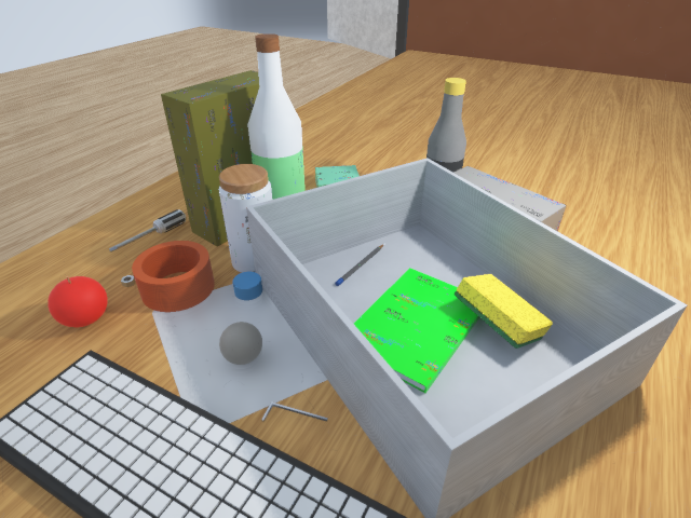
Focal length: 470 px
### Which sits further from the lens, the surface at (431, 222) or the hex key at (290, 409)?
the surface at (431, 222)

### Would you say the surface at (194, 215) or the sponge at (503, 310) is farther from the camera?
the surface at (194, 215)

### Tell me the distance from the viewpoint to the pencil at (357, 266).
roughly 68.8 cm

